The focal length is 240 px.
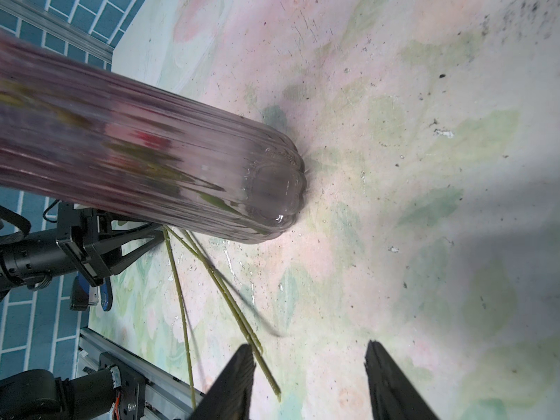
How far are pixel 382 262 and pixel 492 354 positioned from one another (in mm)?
75

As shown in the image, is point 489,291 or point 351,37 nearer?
point 489,291

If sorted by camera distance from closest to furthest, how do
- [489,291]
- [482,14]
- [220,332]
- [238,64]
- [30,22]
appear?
1. [489,291]
2. [482,14]
3. [220,332]
4. [238,64]
5. [30,22]

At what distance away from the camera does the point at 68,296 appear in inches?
25.78

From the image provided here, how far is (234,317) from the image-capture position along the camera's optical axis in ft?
0.856

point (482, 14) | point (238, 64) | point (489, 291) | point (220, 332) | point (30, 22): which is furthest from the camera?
point (30, 22)

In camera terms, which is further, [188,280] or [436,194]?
[188,280]

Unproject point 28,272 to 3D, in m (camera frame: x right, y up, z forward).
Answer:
(-0.289, -0.069, 0.307)

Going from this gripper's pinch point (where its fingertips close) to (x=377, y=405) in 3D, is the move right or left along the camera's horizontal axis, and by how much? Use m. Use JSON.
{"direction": "right", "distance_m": 0.023}

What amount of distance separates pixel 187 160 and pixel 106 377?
44.9 cm

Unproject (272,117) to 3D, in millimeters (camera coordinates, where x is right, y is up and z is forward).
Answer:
(-6, 92, 259)

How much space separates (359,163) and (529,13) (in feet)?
0.398

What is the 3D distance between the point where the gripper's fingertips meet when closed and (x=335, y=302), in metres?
0.098

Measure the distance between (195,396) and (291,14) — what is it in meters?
0.424

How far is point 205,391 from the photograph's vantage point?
282 mm

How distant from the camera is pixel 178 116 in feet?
0.514

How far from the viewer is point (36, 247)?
30.1cm

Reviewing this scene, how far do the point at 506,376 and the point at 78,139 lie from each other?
25.4cm

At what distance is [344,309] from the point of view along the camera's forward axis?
0.176 m

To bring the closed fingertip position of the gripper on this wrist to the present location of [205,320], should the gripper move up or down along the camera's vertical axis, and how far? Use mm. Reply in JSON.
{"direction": "down", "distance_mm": 74}

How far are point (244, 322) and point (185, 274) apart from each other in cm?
13.4

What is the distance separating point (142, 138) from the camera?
147 millimetres

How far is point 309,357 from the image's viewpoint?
0.631 ft

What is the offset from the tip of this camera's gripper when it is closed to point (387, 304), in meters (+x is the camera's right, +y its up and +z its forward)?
(0.066, -0.008, 0.063)

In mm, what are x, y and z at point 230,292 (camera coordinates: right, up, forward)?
(-54, -88, 272)

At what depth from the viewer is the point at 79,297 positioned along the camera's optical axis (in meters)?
0.509

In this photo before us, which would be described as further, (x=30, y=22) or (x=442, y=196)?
(x=30, y=22)
